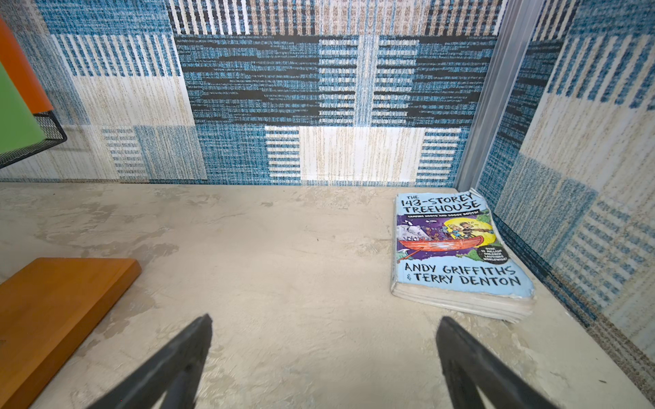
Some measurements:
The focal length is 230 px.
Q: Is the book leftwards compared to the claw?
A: No
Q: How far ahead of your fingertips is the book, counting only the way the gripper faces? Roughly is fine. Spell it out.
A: One hundred seventy-one millimetres
